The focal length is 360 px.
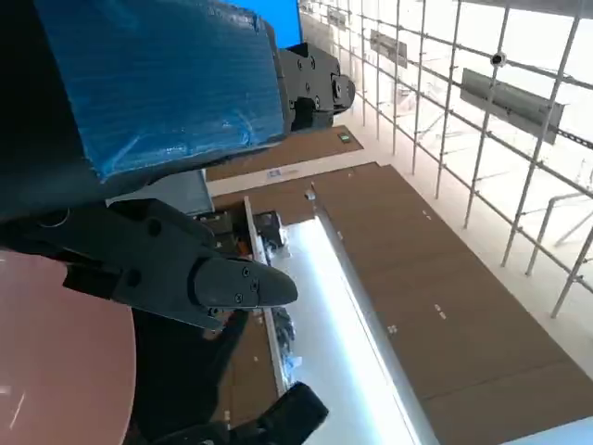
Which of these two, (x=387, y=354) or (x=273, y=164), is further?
(x=273, y=164)

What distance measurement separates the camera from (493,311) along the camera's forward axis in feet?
7.229

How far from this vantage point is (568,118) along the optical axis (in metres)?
2.200

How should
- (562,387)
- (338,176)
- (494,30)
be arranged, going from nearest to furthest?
(562,387) → (494,30) → (338,176)

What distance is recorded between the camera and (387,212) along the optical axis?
3068 millimetres

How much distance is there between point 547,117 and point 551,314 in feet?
4.136

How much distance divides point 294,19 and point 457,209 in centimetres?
250.4

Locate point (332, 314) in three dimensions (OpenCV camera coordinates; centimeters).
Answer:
(25.7, 62.6, 253.3)

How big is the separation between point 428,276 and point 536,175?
41.84 inches

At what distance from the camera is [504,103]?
8.437 feet

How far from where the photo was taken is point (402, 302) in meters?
2.342

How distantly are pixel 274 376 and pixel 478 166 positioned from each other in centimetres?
232.9

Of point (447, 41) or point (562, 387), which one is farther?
point (447, 41)

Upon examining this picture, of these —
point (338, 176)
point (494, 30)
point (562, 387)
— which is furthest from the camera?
point (338, 176)

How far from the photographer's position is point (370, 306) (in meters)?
2.376

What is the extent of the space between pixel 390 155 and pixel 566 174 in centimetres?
181.2

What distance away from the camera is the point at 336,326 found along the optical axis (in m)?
2.449

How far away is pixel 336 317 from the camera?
250.7 centimetres

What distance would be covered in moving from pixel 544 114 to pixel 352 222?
4.916ft

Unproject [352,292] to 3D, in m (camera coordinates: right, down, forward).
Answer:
(0.409, 0.482, 2.594)

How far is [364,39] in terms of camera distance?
4210 mm

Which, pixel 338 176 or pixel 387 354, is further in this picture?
pixel 338 176

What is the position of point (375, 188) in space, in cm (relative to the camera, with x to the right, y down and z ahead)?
(74.2, -33.3, 335.4)
